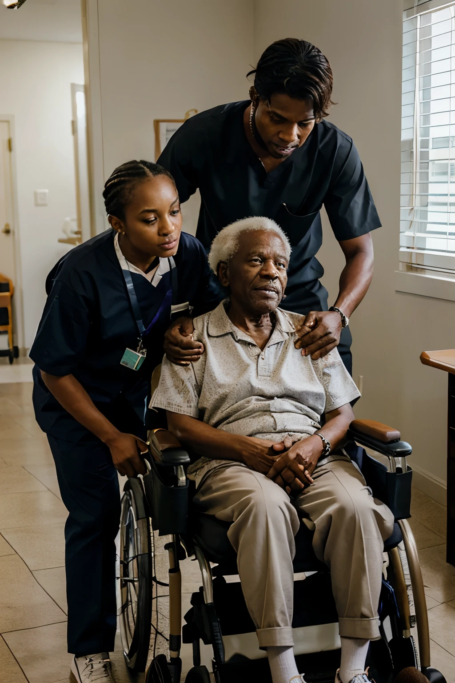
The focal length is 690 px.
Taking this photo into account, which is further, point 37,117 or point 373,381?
point 37,117

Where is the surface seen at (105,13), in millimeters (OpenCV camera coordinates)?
(-712, -1920, 4047)

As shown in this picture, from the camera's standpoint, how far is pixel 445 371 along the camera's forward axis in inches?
112

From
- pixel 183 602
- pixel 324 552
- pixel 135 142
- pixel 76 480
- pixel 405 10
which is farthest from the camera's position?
pixel 135 142

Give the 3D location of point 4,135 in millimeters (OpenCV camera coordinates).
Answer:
(-2068, -1911, 6410)

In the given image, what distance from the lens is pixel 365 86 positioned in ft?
11.1

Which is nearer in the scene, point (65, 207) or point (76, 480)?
point (76, 480)

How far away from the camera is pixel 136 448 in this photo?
1.69 meters

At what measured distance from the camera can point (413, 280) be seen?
3.08m

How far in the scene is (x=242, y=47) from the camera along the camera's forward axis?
14.5 ft

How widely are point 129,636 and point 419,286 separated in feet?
6.32

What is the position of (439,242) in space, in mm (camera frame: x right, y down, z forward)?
(932, -436, 3033)

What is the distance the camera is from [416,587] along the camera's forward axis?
4.85ft

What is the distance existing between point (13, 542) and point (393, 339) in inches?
75.2

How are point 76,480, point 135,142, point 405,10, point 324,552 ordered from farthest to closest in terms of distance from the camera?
point 135,142
point 405,10
point 76,480
point 324,552

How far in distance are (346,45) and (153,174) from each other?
2.32 meters

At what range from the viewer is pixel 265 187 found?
191 centimetres

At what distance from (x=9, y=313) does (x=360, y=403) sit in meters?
3.74

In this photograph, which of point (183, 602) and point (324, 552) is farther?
point (183, 602)

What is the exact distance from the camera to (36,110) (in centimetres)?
639

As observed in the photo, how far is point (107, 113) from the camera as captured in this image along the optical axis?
414 centimetres

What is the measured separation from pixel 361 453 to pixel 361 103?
228 centimetres

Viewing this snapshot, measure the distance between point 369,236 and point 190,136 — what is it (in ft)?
1.95
